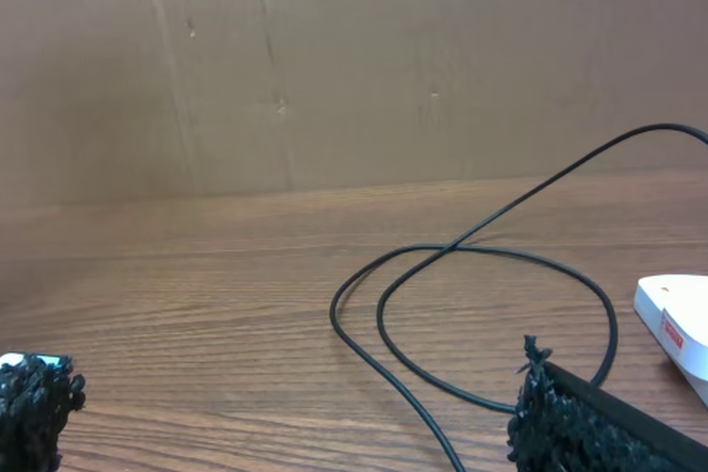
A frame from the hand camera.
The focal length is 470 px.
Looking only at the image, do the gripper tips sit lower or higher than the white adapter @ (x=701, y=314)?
lower
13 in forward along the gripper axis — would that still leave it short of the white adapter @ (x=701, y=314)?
no
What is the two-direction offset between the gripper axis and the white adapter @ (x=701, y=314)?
right 8.9 in, down 3.5 in
